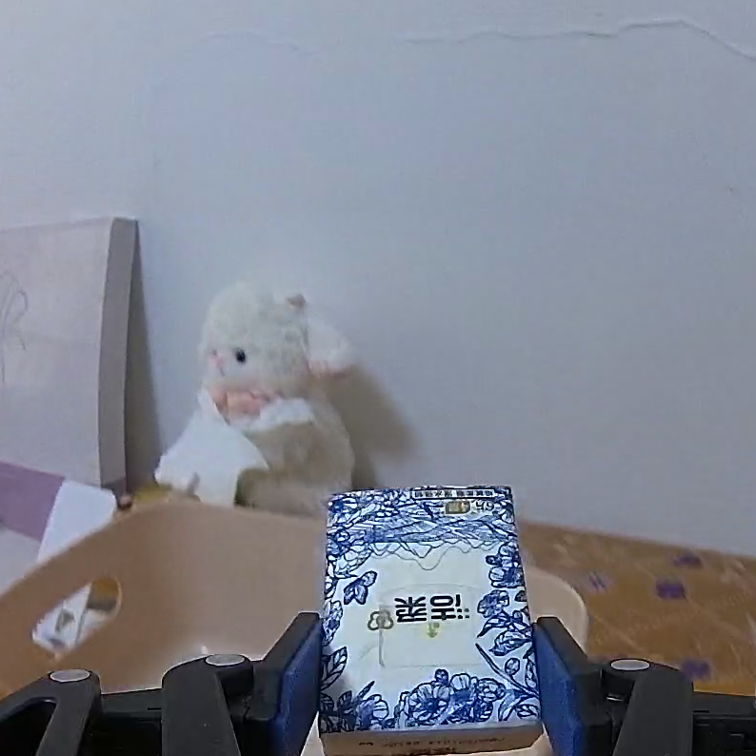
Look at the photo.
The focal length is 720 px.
Measure the width of the blue-white floral tissue pack seen at [427, 615] from the image.
[a] 0.009 metres [b] 0.019 metres [c] 0.040 metres [d] 0.086 metres
[c] 0.040 metres
As seen in the photo, which lies farther from the camera: the beige plastic tub seen at [205, 581] or the blue-white floral tissue pack seen at [427, 615]?
[a] the blue-white floral tissue pack [b] the beige plastic tub
[b] the beige plastic tub
